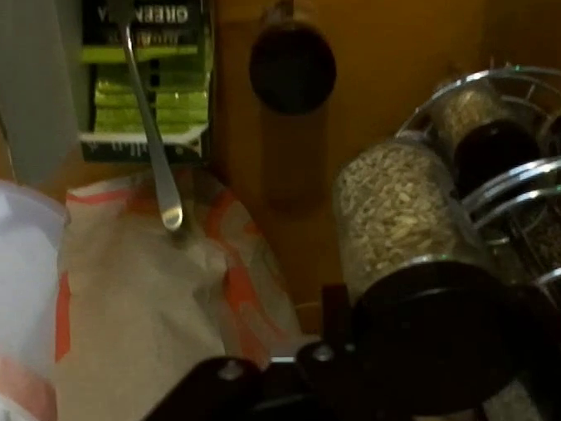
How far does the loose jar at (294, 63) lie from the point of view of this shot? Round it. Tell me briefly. Maybe 31 centimeters.
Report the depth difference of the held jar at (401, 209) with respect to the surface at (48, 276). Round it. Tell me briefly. About -20 centimeters.
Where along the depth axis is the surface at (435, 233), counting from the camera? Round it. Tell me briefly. Depth: 17 centimeters.
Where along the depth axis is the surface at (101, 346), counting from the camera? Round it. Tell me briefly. 28 centimeters or so.
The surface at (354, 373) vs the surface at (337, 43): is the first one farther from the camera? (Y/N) N
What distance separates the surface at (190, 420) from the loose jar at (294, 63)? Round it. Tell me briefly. Around 23 centimeters.
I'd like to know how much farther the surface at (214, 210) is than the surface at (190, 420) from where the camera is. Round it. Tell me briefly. Around 30 centimeters deeper.
